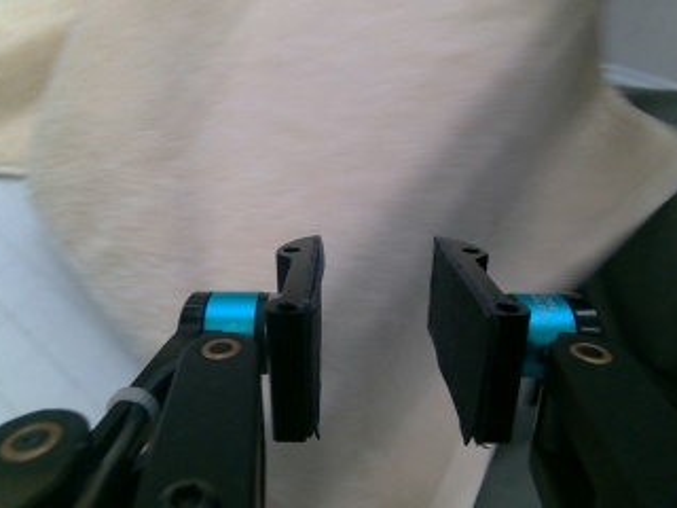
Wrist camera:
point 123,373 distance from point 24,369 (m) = 0.04
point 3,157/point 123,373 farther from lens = point 3,157
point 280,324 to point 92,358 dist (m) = 0.13
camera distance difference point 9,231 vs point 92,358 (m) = 0.04
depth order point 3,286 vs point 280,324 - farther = point 3,286
